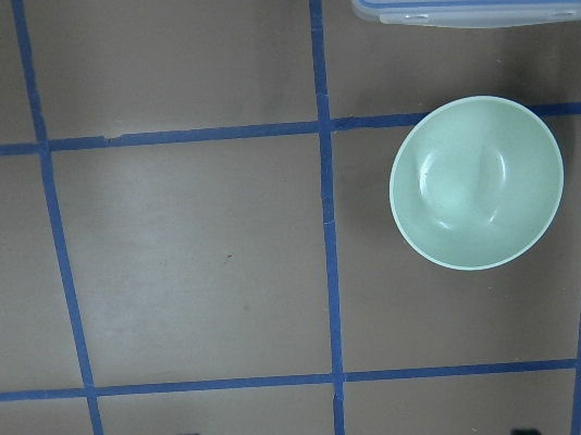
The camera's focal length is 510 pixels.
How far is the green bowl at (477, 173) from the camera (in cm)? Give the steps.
True size ≈ 13.4 cm
Edge pixels: (476, 97), (476, 269)
Apparent size = 269 - 97 = 172 px
Depth = focal length × true size / apparent size = 510 × 13.4 / 172 = 39.7 cm
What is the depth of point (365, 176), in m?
0.45
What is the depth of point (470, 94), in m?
0.43
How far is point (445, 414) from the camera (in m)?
0.51
